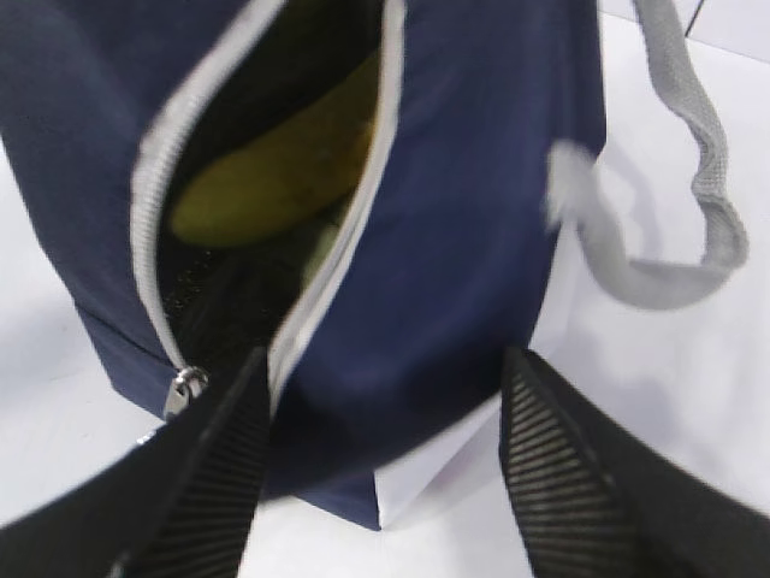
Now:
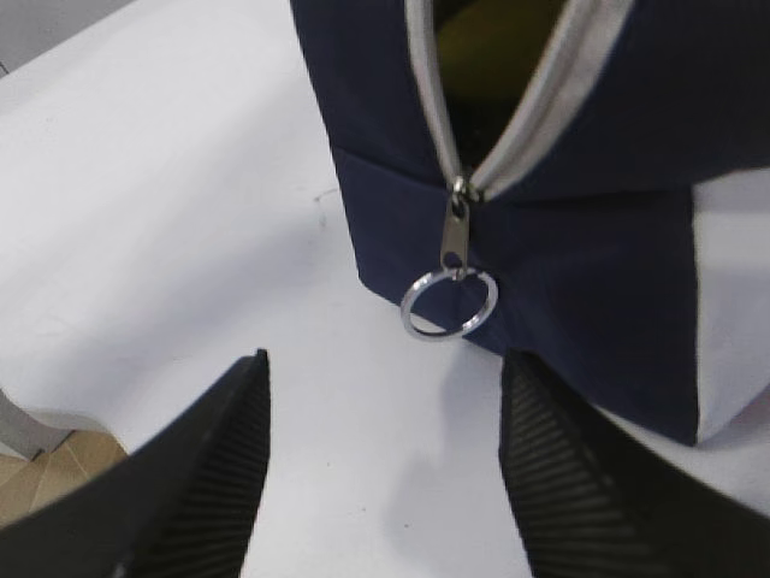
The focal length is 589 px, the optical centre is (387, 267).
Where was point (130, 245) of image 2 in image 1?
out of view
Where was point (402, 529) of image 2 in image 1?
out of view
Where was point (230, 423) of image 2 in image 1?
on the gripper
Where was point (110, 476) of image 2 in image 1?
on the gripper
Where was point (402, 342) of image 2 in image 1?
hidden
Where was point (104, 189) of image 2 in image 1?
out of view
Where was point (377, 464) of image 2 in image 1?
hidden
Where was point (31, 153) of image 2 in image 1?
out of view
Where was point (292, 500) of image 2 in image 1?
out of view
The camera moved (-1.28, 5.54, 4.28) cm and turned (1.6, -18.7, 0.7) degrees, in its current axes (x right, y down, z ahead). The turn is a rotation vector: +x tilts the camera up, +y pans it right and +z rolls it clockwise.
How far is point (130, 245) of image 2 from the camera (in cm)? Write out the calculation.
Same point in image 1: out of view, so can't triangulate
Estimated depth ≈ 33.3 cm
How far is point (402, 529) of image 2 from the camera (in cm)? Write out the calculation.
Same point in image 1: out of view, so can't triangulate
Estimated depth ≈ 19.7 cm
